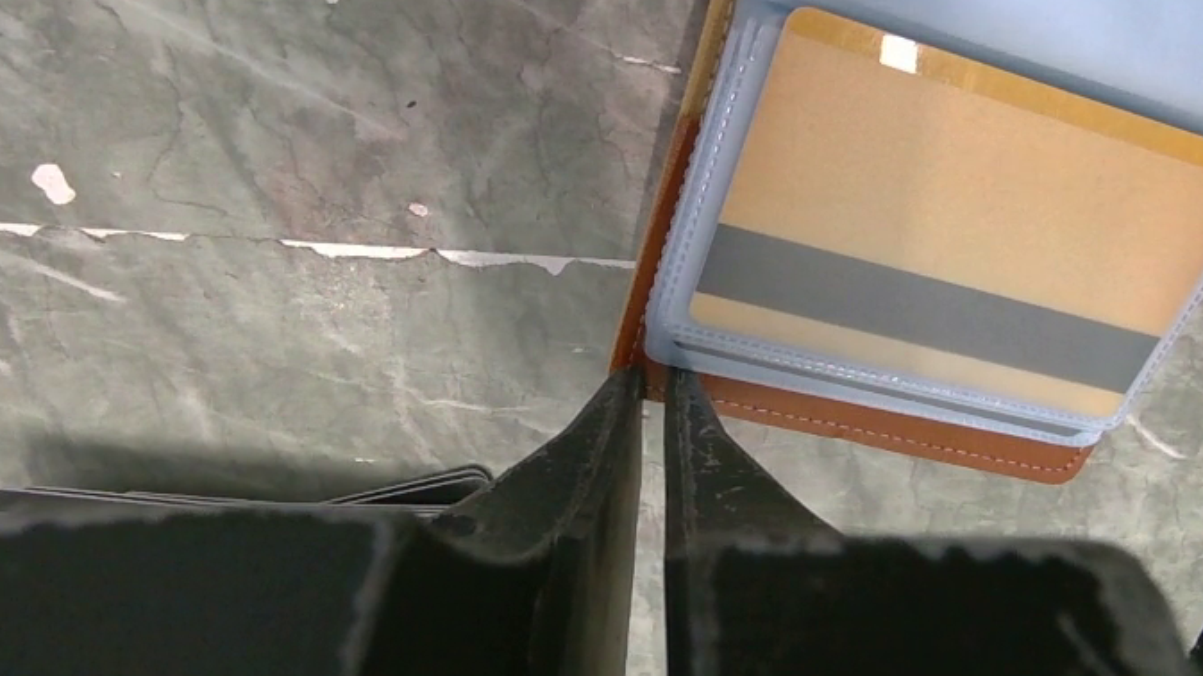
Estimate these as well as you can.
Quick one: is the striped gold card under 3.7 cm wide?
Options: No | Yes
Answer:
No
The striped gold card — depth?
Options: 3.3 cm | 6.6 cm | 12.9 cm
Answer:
12.9 cm
